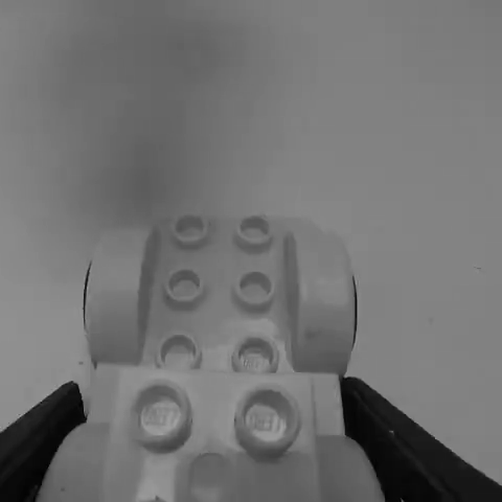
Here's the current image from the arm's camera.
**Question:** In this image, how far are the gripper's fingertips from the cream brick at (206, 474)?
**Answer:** ~3.0 centimeters

